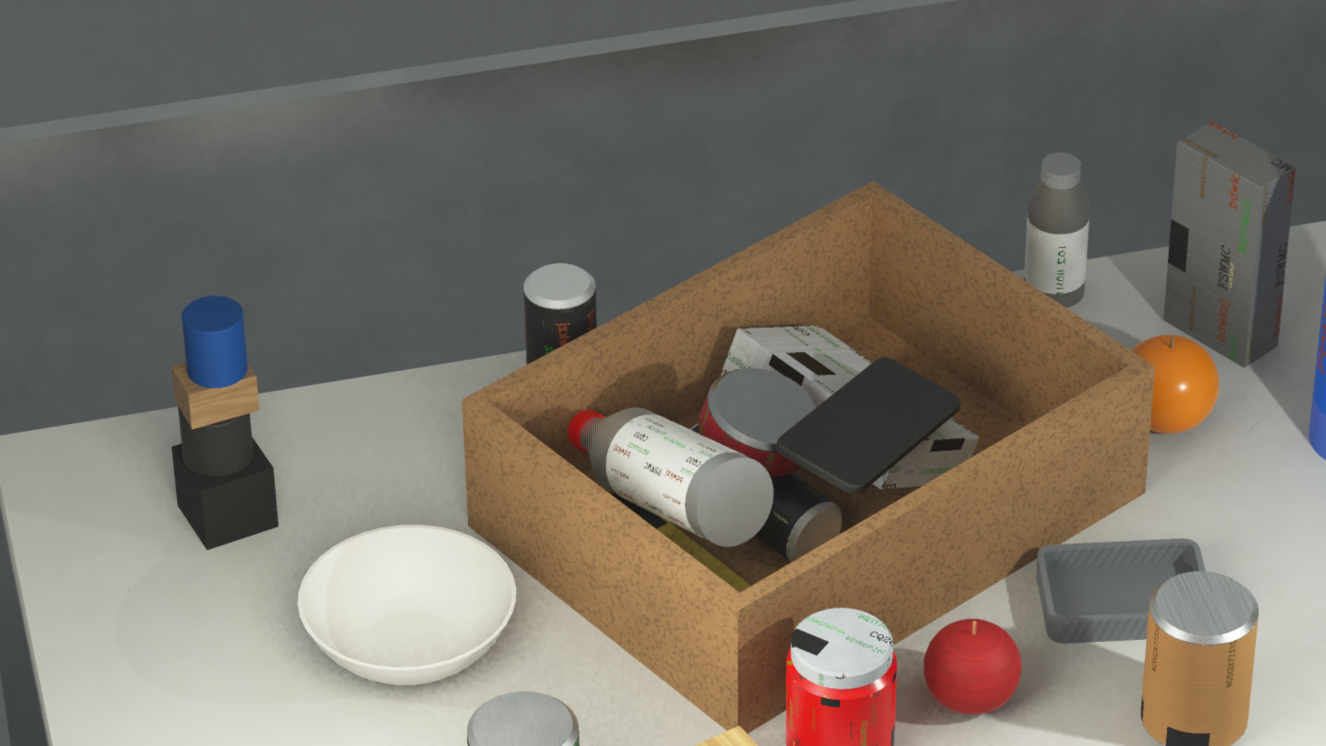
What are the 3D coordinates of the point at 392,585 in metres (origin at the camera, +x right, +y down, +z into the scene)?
(-0.194, 0.153, 3.138)

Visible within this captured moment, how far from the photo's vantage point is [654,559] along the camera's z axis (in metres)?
3.014

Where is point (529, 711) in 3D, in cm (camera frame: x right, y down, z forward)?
(-8.8, 22.4, 289.4)

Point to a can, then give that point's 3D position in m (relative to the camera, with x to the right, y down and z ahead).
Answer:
(755, 415), at (0.067, 0.030, 3.150)

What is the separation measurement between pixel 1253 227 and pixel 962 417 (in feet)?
0.852

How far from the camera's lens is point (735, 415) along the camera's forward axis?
3145mm

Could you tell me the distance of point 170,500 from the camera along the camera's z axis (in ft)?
10.612

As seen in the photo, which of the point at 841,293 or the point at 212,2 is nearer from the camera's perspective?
the point at 841,293

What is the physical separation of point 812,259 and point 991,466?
0.991ft

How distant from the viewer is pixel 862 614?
9.766ft

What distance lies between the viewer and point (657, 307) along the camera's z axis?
3.214 metres

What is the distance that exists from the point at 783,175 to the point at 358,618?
627mm

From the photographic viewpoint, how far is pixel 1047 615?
310.6 cm

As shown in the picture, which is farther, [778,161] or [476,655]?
[778,161]

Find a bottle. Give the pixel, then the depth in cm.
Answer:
(1058, 231), 335.5 cm

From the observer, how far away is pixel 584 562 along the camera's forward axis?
3093 mm

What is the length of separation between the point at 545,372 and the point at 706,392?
0.602ft

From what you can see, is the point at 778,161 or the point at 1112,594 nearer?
the point at 1112,594

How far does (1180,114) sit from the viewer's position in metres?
3.608
